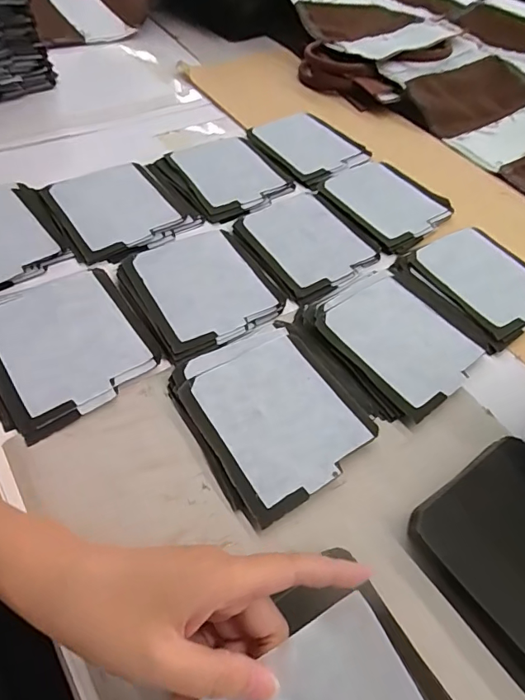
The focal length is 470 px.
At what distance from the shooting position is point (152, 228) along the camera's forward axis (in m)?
0.51

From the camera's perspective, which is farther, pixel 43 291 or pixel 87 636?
pixel 43 291

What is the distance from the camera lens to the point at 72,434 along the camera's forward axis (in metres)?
0.36

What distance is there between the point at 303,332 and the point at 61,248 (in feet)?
0.85

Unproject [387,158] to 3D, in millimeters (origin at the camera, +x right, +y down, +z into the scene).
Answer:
(176, -271, 659)

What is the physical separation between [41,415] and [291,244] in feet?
1.00

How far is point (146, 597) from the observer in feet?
0.71

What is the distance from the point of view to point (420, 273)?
519 mm

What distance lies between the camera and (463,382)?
0.43 metres

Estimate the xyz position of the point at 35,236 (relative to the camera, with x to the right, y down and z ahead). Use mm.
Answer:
(-231, -116, 468)

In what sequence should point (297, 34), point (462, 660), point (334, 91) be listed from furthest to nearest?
1. point (297, 34)
2. point (334, 91)
3. point (462, 660)

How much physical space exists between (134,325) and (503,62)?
81.0 cm

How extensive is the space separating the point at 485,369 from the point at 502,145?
439 mm

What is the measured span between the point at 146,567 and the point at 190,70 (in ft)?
2.49

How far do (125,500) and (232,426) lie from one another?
3.84 inches

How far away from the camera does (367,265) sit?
1.700ft

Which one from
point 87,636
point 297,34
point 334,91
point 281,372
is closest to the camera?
point 87,636

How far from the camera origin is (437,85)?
2.456 feet

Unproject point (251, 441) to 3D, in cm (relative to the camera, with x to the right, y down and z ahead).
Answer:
(-0.9, 7.4, 37.6)

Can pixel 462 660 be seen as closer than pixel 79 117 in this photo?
Yes

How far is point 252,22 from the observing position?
84.5cm

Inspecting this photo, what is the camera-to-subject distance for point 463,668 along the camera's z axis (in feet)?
1.01

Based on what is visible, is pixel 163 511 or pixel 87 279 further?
pixel 87 279
